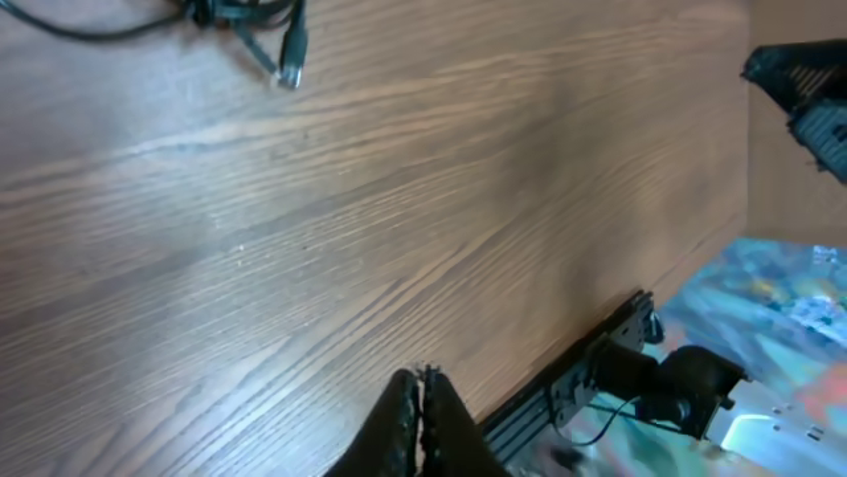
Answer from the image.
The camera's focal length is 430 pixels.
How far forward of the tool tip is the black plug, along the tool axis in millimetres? 255 millimeters
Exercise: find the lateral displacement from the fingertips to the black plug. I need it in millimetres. Left: 89 millimeters
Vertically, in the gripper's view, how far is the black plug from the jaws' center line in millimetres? Up: 66 millimeters
